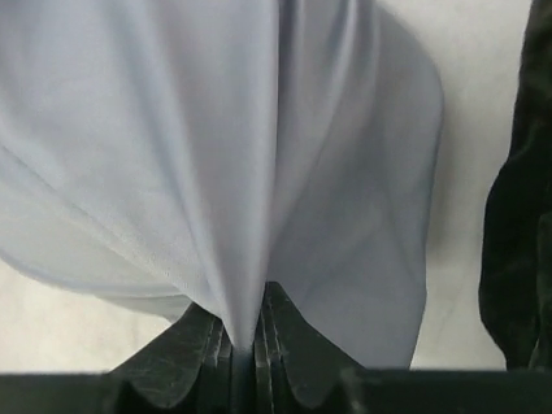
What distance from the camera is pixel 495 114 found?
0.390 metres

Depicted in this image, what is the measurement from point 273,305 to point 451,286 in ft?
0.992

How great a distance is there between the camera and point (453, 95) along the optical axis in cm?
40.1

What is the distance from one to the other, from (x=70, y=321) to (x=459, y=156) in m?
0.382

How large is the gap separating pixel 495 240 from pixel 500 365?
89 mm

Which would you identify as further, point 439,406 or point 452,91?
point 452,91

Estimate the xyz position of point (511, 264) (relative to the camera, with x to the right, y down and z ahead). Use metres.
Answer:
(0.162, 0.040, 0.359)

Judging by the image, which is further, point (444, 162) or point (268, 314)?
point (444, 162)

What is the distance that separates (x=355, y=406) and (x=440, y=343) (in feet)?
1.235

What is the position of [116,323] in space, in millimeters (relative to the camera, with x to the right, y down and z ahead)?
(-150, 110, 471)

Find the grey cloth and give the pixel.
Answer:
(225, 168)

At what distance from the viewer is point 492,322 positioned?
36.6cm

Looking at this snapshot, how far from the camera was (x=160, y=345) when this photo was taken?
0.090m

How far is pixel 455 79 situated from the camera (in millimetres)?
402

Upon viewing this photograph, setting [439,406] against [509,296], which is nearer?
[439,406]

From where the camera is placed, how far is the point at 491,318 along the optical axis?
367 millimetres

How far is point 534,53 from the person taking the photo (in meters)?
0.372

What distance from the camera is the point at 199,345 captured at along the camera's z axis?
0.090 meters
